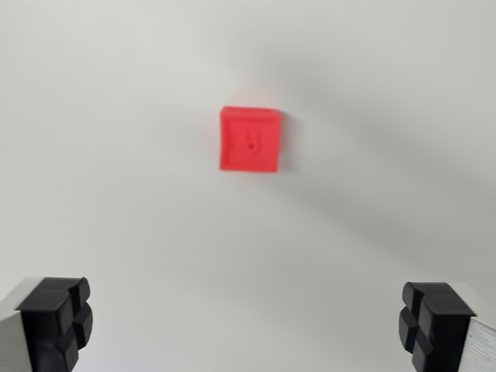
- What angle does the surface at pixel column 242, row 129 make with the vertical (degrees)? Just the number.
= 85
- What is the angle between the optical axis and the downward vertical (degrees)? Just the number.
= 17
